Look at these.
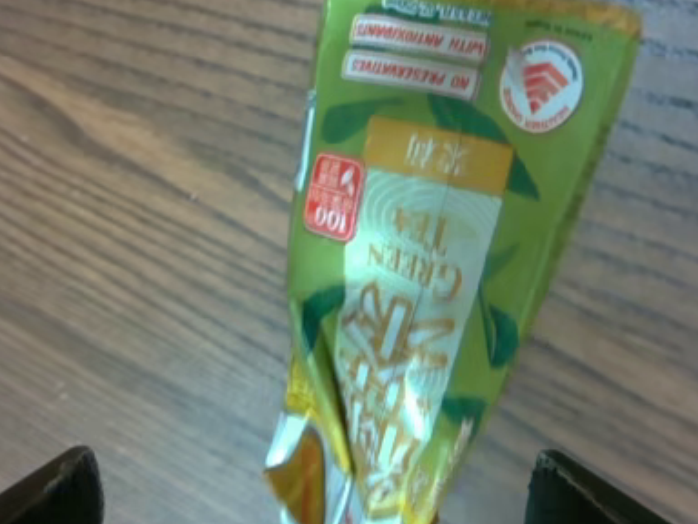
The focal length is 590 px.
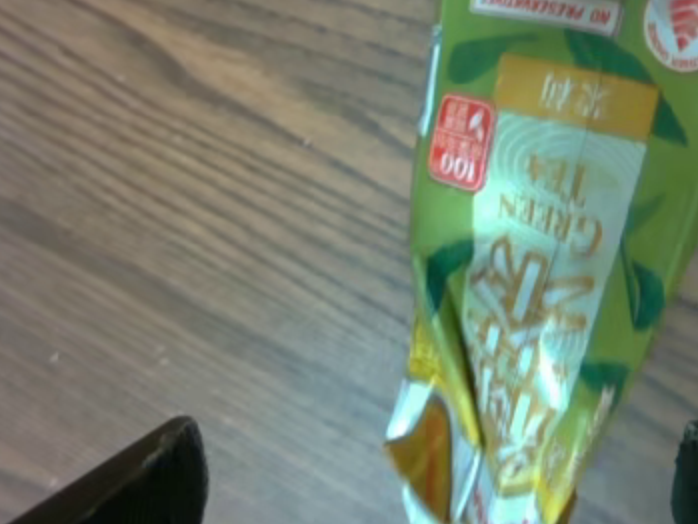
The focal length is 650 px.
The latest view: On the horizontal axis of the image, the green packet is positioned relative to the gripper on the right.
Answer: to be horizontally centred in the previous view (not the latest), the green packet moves left.
